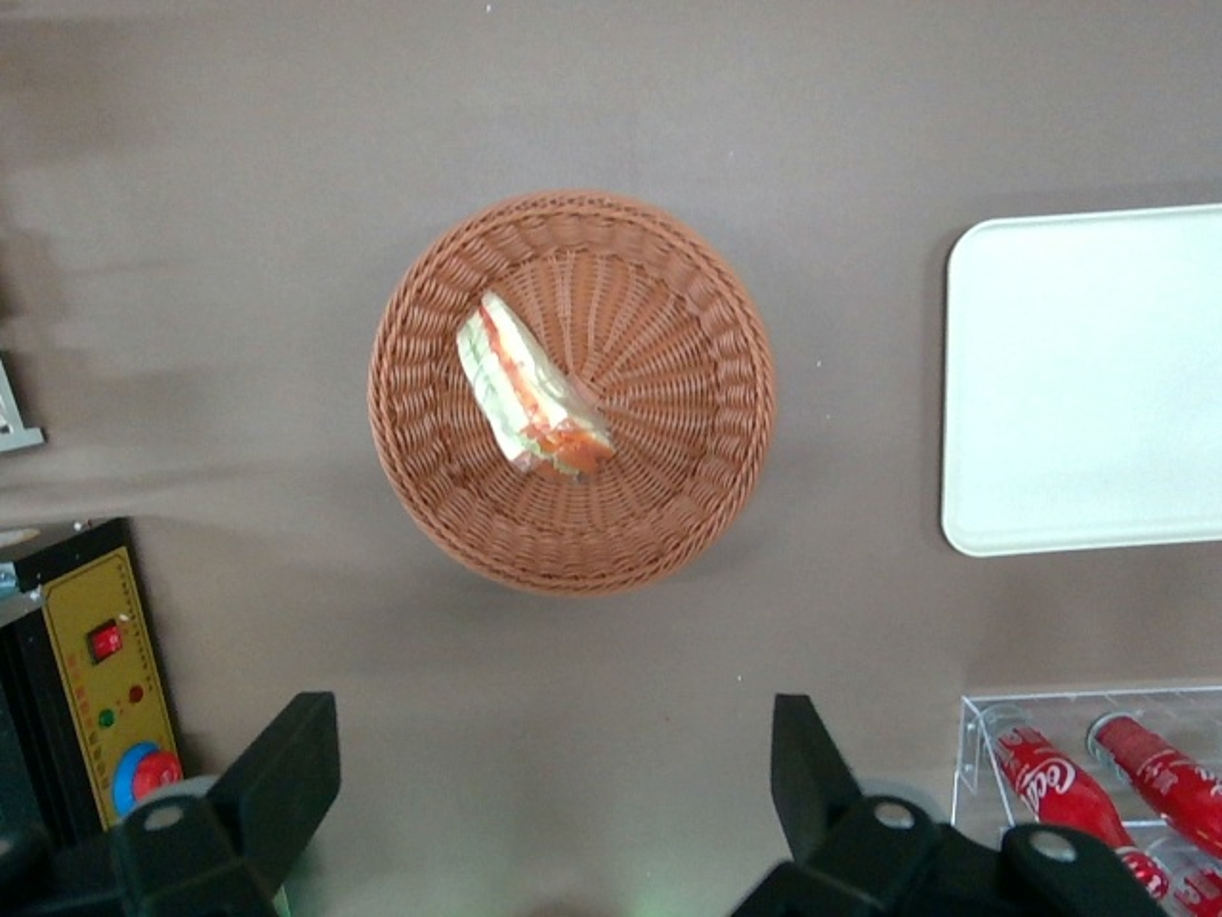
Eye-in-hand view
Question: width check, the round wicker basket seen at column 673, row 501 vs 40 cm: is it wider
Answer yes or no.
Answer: no

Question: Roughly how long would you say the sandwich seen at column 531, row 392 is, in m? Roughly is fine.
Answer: 0.14 m.

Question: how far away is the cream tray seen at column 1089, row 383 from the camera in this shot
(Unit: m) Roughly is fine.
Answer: Maybe 0.58 m.

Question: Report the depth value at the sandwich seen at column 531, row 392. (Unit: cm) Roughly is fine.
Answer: Roughly 48 cm.

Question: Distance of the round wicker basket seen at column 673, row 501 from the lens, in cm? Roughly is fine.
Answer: 58 cm, roughly.

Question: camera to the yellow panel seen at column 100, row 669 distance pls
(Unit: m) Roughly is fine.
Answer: Its depth is about 0.56 m.

